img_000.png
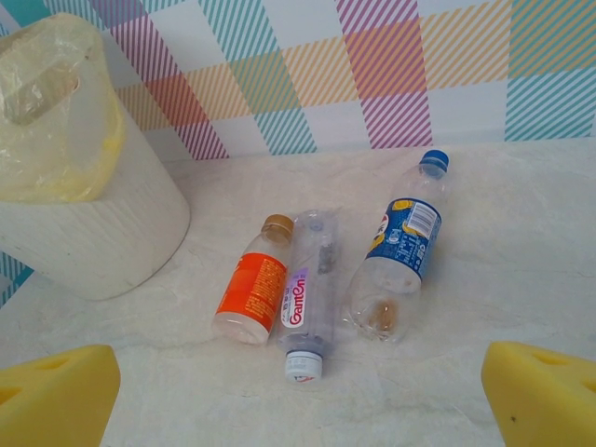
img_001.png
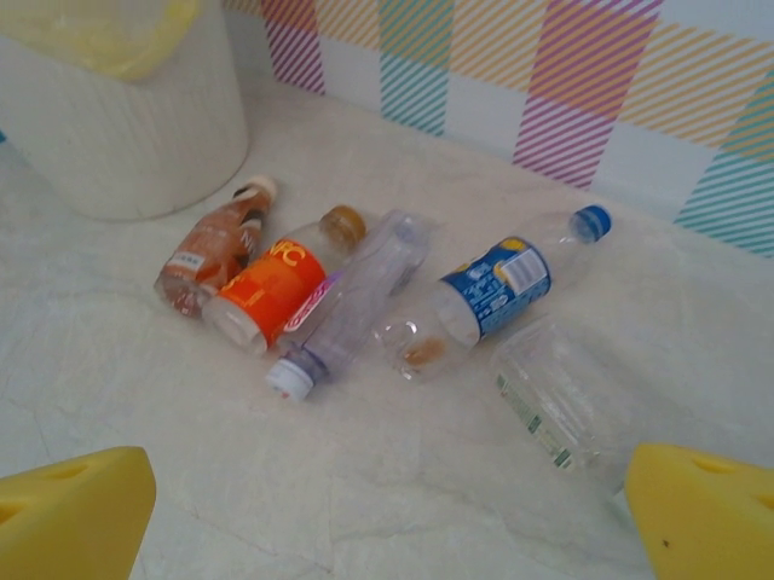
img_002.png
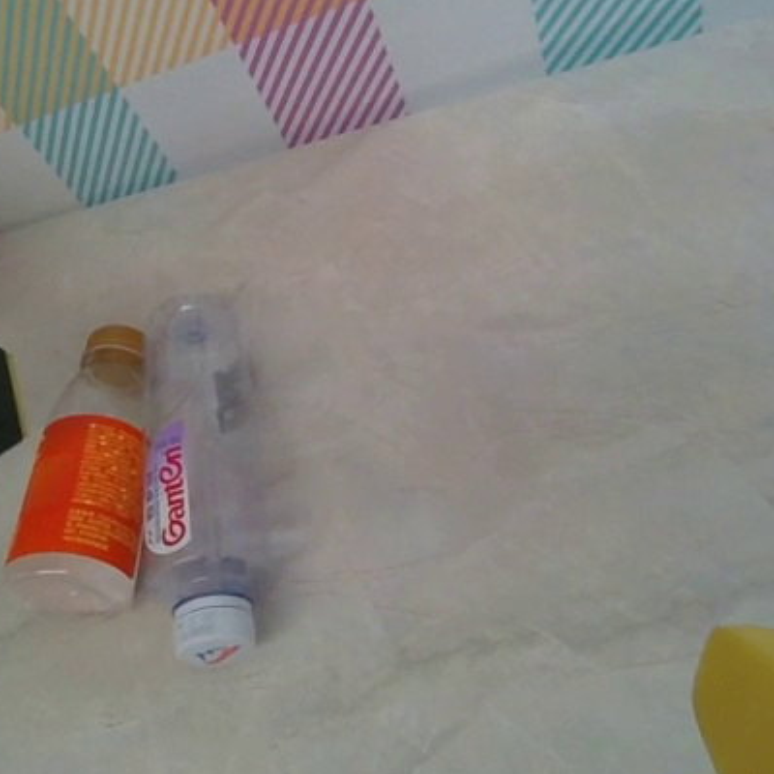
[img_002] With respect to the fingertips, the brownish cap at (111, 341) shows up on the left side of the frame.
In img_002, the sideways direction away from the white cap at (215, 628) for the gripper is right.
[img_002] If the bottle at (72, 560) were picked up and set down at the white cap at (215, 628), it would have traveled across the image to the right.
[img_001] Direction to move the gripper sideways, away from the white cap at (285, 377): right.
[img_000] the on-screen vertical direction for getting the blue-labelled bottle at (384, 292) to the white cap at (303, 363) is down
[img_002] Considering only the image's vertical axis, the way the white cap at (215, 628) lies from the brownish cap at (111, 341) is down.
